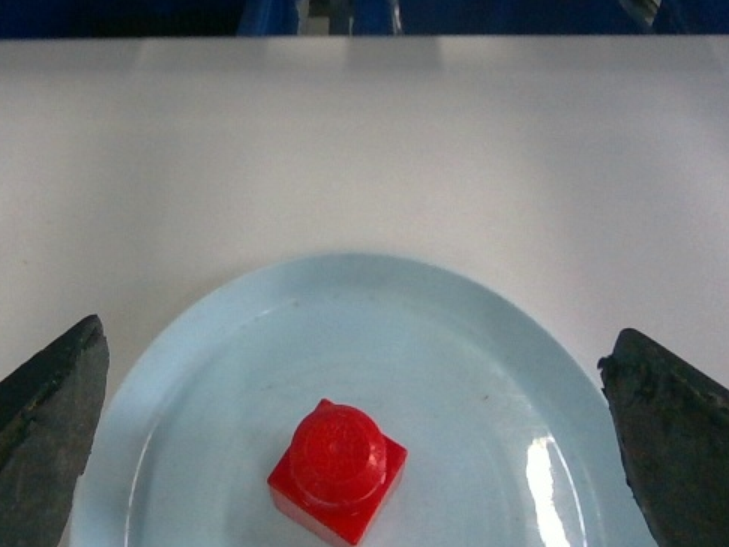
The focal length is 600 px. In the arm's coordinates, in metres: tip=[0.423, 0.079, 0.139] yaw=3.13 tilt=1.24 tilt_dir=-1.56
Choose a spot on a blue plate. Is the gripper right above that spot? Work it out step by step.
Blue plate: pixel (441, 327)
Where the gripper would land: (350, 491)
Gap right in the image: about 0.040 m
Gap up in the image: about 0.074 m
Image right, in the arm's axes = (cos(yaw), sin(yaw)) = (cos(3.13), sin(3.13)) = (-1.000, 0.012)
Image up, in the arm's axes = (-sin(yaw), cos(yaw)) = (-0.012, -1.000)
Move = gap right * image right + gap up * image up = 0.040 * (-1.000, 0.012) + 0.074 * (-0.012, -1.000) = (-0.041, -0.074) m
New position = tip + move = (0.423, 0.079) + (-0.041, -0.074) = (0.382, 0.005) m
Length of the move = sqrt((-0.041)^2 + (-0.074)^2) = 0.085 m
Lined up (within 0.02 m)? 0.085 >= 0.02, so no
